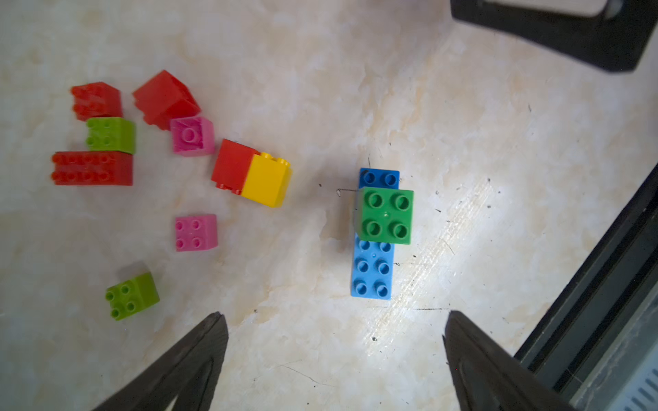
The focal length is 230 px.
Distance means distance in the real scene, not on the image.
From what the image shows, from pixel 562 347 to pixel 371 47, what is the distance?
1.123 ft

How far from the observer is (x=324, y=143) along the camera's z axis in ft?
0.789

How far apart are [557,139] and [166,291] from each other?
430 mm

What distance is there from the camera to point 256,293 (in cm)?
23.9

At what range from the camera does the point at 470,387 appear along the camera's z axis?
82 mm

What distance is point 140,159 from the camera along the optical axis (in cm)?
24.5

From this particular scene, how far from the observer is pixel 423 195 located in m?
0.237

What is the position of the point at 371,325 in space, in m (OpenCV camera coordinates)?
(0.041, 0.124, 0.236)

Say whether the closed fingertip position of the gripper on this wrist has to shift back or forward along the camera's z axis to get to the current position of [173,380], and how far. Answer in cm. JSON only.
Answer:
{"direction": "back", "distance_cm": 2.7}

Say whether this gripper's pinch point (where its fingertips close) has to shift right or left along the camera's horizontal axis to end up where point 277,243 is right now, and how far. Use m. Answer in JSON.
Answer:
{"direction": "left", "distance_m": 0.056}

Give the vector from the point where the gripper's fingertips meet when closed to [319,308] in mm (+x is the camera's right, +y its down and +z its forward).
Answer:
(-12, 57, 142)

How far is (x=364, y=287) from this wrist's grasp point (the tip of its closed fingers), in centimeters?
8.8

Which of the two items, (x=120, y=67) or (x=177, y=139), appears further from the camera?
(x=120, y=67)

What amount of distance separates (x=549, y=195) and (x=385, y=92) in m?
0.193

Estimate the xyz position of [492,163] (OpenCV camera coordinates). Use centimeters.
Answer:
(16.5, -3.2, 23.6)

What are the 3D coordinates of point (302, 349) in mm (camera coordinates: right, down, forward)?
(-30, 147, 237)

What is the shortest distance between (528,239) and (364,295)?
18.5 cm

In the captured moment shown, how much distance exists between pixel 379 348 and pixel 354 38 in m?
0.302

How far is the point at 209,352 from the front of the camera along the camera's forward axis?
0.086 m

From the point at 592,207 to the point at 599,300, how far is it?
0.285 feet

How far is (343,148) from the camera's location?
24.0cm

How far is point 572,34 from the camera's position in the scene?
98mm

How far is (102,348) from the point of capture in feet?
0.793

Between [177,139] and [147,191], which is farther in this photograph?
[147,191]
